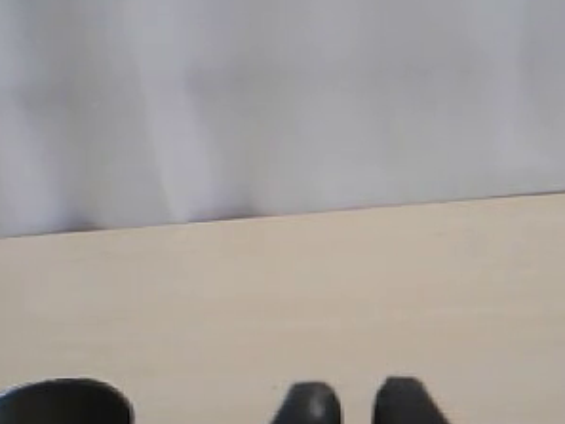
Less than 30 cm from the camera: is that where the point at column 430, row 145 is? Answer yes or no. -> no
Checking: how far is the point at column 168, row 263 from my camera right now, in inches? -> Around 26.2 in.
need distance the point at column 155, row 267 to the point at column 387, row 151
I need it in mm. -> I get 189 mm.
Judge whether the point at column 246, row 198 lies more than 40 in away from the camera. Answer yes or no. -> no
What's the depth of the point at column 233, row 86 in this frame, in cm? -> Looks like 67.7 cm.
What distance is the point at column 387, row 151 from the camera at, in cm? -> The camera is 69.0 cm from the point at column 387, row 151.
